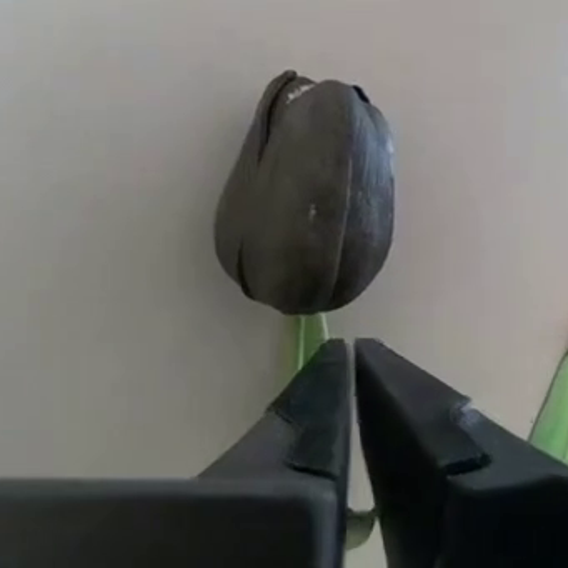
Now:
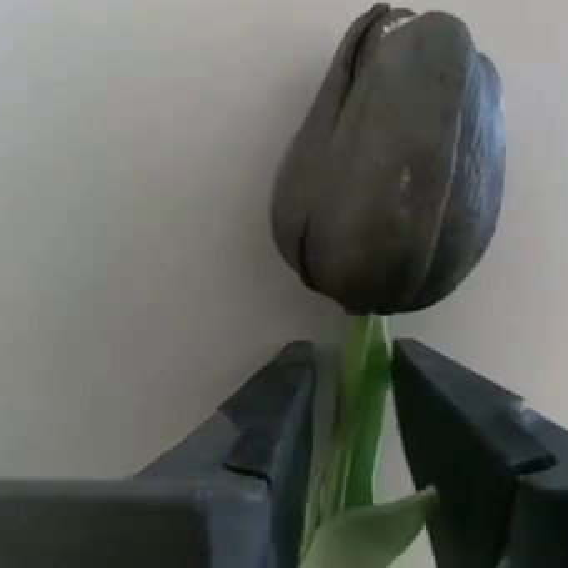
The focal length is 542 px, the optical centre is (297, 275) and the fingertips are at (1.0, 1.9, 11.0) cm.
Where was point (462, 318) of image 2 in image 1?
[390, 291]
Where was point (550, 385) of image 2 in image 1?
[479, 339]
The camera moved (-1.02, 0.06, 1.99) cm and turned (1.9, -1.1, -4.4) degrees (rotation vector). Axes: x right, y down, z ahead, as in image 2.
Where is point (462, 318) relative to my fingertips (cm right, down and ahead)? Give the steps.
Same point in image 1: (390, 291)
Lens distortion: small
Without the rotation = (390, 291) rotated by (-1.9, 1.1, 4.4) degrees = (399, 317)
Shift in x = 399 - 462 = -63 px
Pixels from centre = 399 - 297 = 102 px
Depth = (focal length * move right - pixels from centre * move ahead) / shift = (542 * (-1.02) - 102 * 1.99) / (-63) = (-552.84 - 202.98) / (-63) = -755.82 / (-63) = 12.0 cm
Right of the camera = (x - centre x) * depth / focal length = (462 - 297) * 12.0 / 542 = 3.7 cm
Down from the camera = (y - centre y) * depth / focal length = (318 - 275) * 12.0 / 542 = 1.0 cm
Offset = (right, down, depth) - fingertips = (3.7, 1.0, 12.0) - (1.0, 1.9, 11.0) = (2.7, -0.9, 1.0) cm
Would closing now pinch that exact spot? maybe
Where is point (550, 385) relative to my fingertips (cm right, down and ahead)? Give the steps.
Same point in image 1: (479, 339)
Lens distortion: small
Without the rotation = (479, 339) rotated by (-1.9, 1.1, 4.4) degrees = (485, 372)
Shift in x = 485 - 550 = -65 px
Pixels from centre = 485 - 297 = 188 px
Depth = (focal length * move right - pixels from centre * move ahead) / shift = (542 * (-1.02) - 188 * 1.99) / (-65) = (-552.84 - 374.12) / (-65) = -926.96 / (-65) = 14.3 cm
Right of the camera = (x - centre x) * depth / focal length = (550 - 297) * 14.3 / 542 = 6.7 cm
Down from the camera = (y - centre y) * depth / focal length = (385 - 275) * 14.3 / 542 = 2.9 cm
Offset = (right, down, depth) - fingertips = (6.7, 2.9, 14.3) - (1.0, 1.9, 11.0) = (5.7, 1.0, 3.3) cm
Would closing now pinch that exact spot? no
